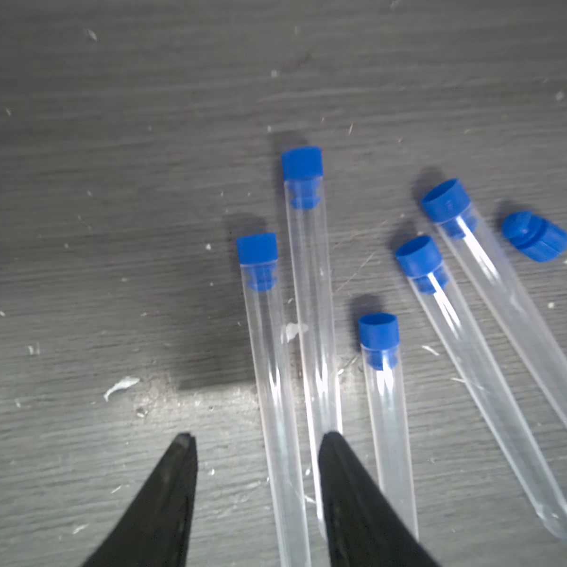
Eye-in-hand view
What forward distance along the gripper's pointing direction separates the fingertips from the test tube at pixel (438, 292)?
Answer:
approx. 5 cm
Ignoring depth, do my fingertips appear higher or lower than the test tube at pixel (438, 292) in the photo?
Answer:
lower
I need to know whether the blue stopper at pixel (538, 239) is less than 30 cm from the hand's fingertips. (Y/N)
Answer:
Y
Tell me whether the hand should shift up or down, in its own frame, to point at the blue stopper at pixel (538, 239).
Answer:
up
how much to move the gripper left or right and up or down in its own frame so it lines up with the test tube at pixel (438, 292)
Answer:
right: 8 cm, then up: 2 cm
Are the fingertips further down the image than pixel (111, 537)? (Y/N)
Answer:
N
